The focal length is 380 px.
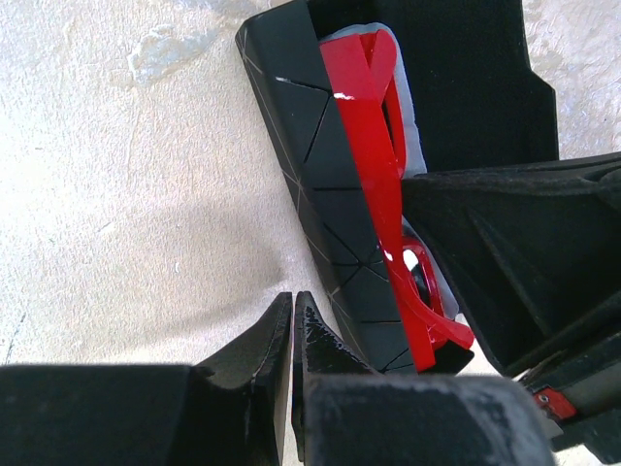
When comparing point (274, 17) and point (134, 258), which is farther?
point (134, 258)

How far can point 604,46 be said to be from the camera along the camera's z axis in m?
0.20

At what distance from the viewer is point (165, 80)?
0.13 meters

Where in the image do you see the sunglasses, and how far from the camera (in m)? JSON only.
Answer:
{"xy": [374, 146], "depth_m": 0.131}

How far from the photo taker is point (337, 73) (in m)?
0.12

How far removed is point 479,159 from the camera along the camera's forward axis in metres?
0.17

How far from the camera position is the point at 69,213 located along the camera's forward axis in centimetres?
12.8

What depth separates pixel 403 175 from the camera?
5.74 inches

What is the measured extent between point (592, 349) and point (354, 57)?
0.347 feet

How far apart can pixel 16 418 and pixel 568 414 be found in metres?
0.11

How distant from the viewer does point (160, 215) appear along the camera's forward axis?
0.457ft

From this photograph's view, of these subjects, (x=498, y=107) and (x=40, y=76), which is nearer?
(x=40, y=76)

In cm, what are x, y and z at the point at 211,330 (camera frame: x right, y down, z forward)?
(-4.4, 3.9, 15.8)

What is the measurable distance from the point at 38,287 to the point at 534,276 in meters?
0.16

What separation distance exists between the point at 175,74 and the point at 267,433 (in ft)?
0.39

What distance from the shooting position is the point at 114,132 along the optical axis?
0.418 ft

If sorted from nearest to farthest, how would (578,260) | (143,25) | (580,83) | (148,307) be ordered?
(578,260), (143,25), (148,307), (580,83)

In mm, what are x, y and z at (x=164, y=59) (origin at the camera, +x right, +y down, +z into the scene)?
(-51, -60, 127)
